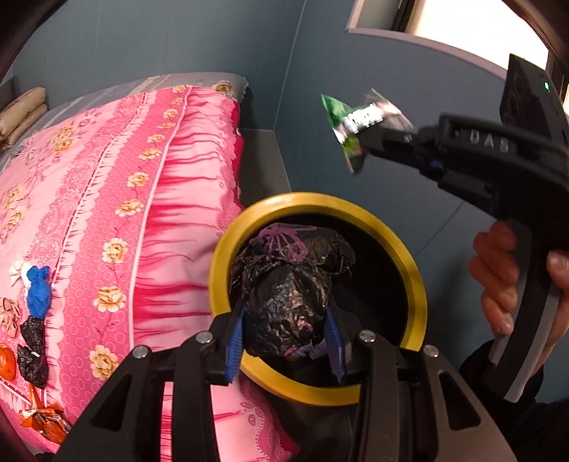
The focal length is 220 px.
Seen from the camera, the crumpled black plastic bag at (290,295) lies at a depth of 10.2cm.
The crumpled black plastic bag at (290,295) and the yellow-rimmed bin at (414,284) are 23.6cm apart.
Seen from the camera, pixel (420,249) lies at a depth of 36.8cm.
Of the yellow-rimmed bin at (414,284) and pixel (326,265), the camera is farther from the yellow-rimmed bin at (414,284).
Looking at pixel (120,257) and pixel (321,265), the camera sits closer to pixel (321,265).
